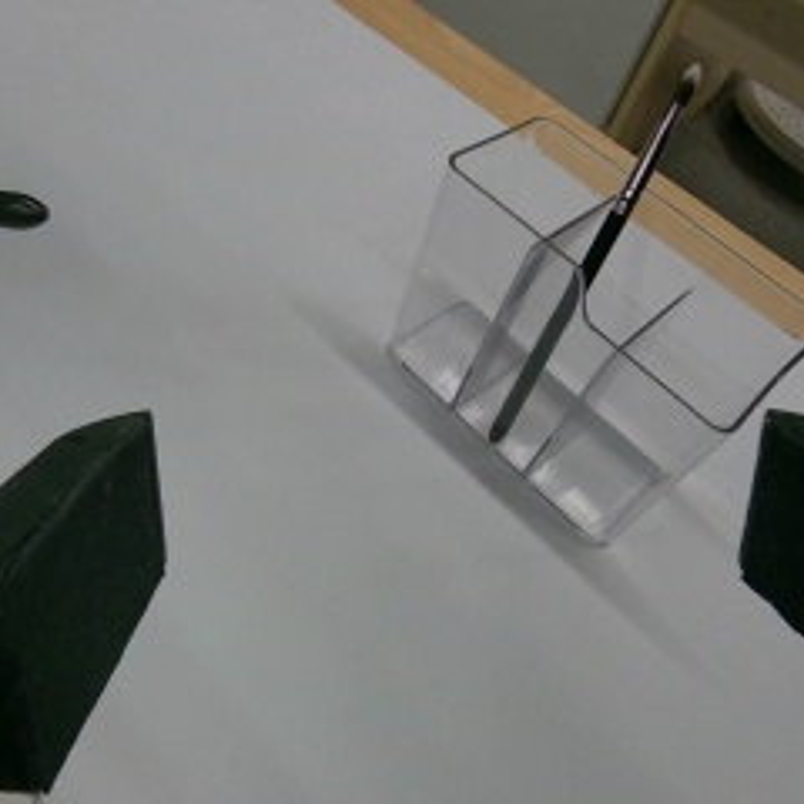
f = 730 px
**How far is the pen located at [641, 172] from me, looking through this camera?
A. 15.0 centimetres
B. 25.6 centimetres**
B. 25.6 centimetres

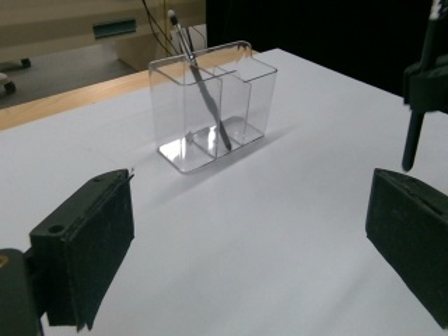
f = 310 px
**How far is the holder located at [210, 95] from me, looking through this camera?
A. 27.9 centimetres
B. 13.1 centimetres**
A. 27.9 centimetres

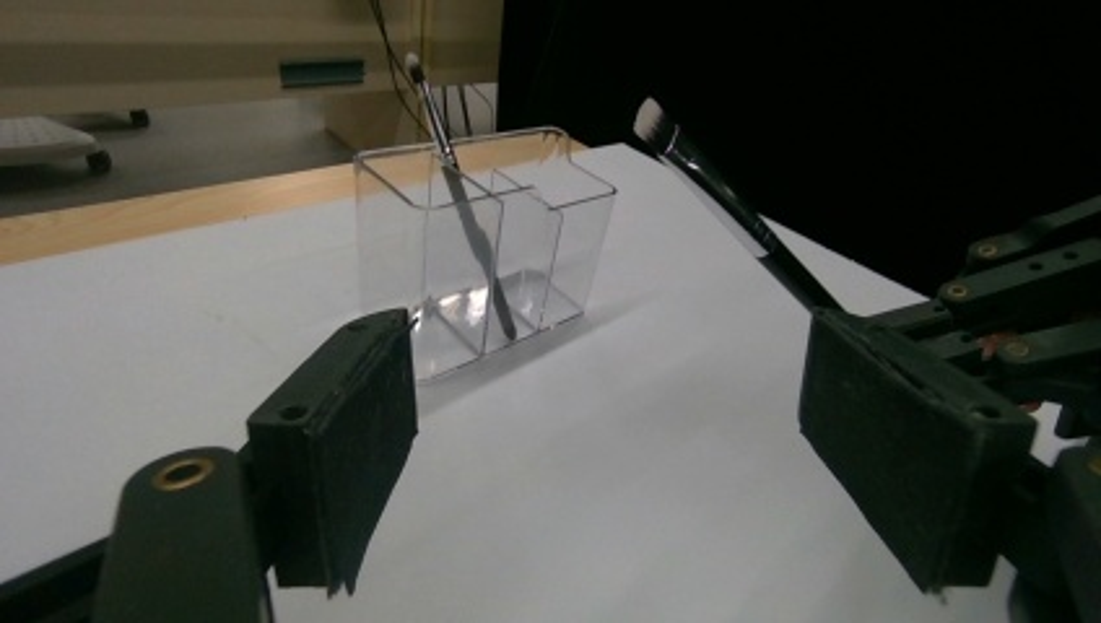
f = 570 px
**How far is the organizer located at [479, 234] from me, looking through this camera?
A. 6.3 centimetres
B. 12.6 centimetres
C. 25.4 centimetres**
C. 25.4 centimetres

